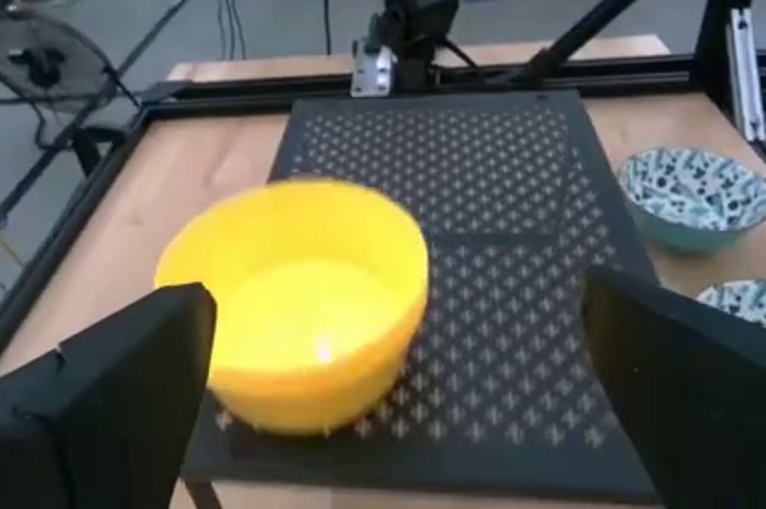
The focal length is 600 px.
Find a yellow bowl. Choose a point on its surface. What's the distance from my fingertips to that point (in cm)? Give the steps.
Where the fingertips would meet: pixel (391, 287), depth ≈ 11.0 cm
Yellow bowl: pixel (305, 253), depth ≈ 31.6 cm
Ahead = object depth - fingertip depth = 31.6 - 11.0 = 20.6 cm
Right of the fingertips ≈ -2.7 cm
Down from the fingertips ≈ 1.8 cm
Distance = √(ahead² + right² + down²) = √(20.6² + (-2.7)² + 1.8²) = 20.9 cm
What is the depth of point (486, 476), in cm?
24.3
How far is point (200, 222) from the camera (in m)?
0.296
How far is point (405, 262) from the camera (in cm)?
27.8
